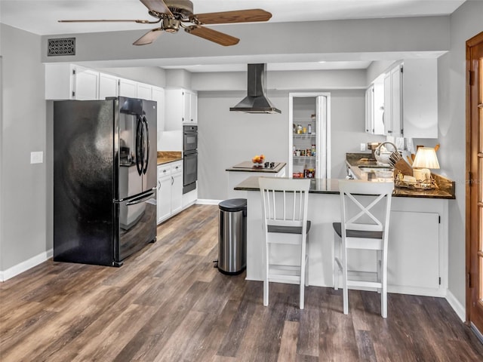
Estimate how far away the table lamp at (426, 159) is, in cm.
319.1
